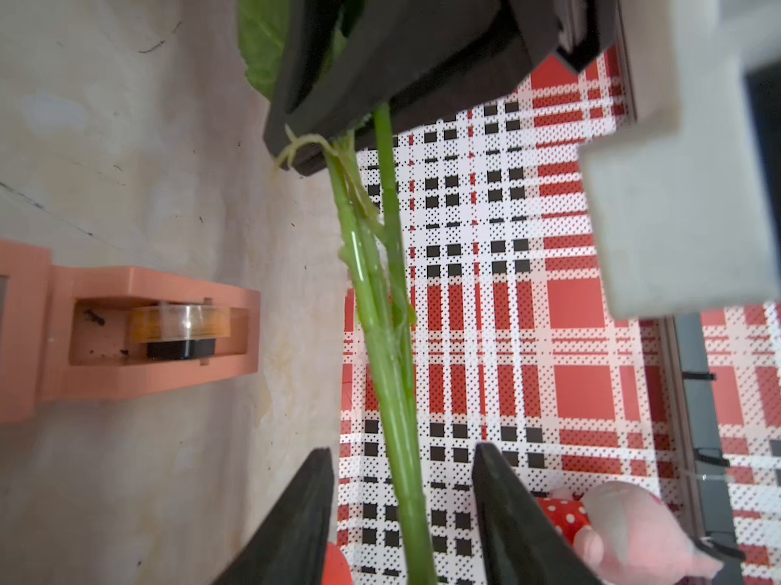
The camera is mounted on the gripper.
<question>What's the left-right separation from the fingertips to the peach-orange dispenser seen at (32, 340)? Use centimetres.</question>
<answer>Close to 10.2 cm to the left.</answer>
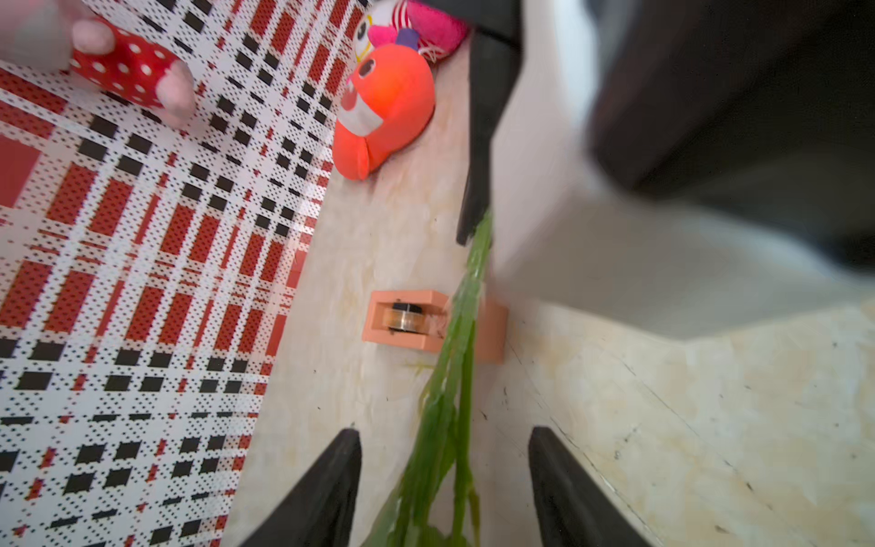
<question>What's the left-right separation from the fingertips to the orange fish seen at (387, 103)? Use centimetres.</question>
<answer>Close to 5.9 cm to the left.</answer>
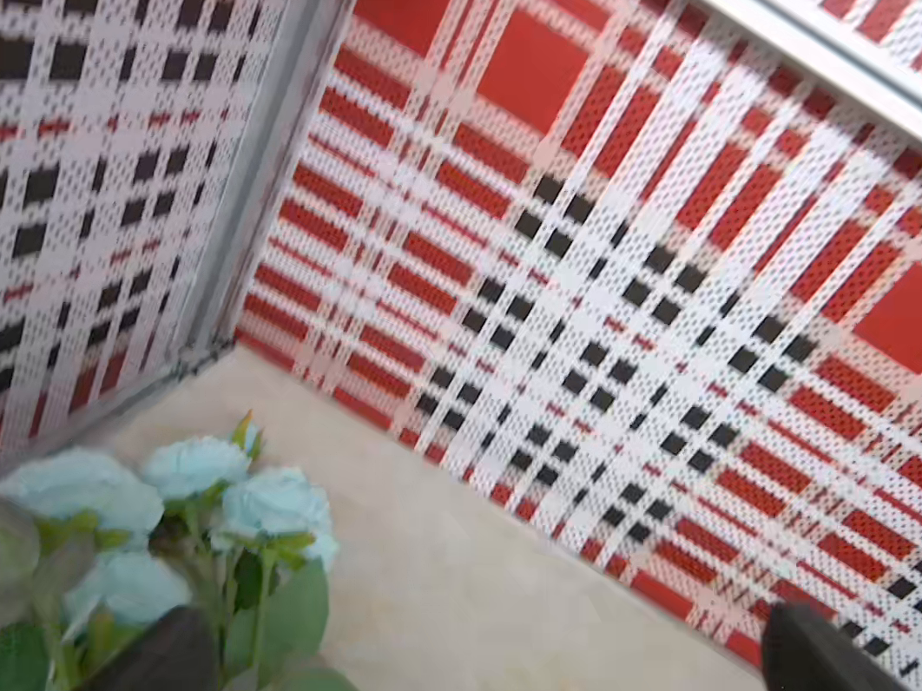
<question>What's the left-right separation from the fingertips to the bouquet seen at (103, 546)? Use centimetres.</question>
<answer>Close to 20.3 cm to the left.</answer>
